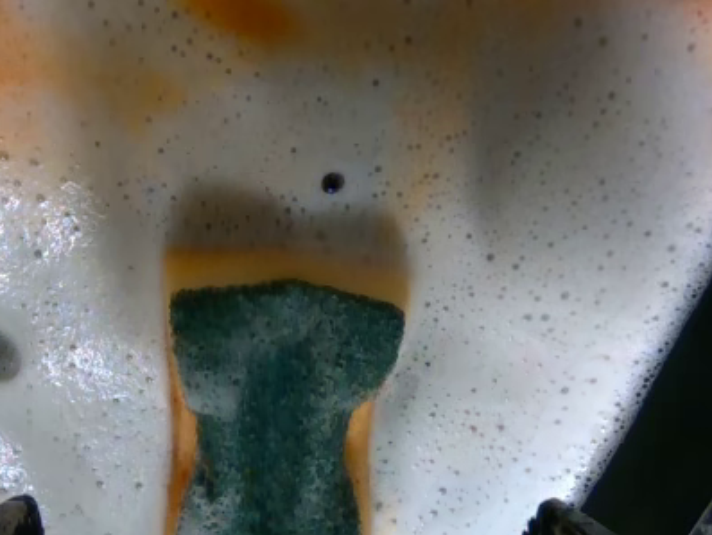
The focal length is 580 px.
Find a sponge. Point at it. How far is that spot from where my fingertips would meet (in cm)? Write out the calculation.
Where the fingertips would meet: at (280, 531), depth ≈ 9.5 cm
Sponge: at (278, 447), depth ≈ 13.3 cm
Ahead = object depth - fingertip depth = 13.3 - 9.5 = 3.8 cm
Right of the fingertips ≈ -0.1 cm
Down from the fingertips ≈ -0.6 cm
Straight-line distance = sqrt(ahead^2 + right^2 + down^2) = sqrt(3.8^2 + (-0.1)^2 + (-0.6)^2) = 3.8 cm
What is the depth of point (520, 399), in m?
0.154
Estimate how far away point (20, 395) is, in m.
0.150
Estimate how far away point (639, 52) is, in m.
0.125
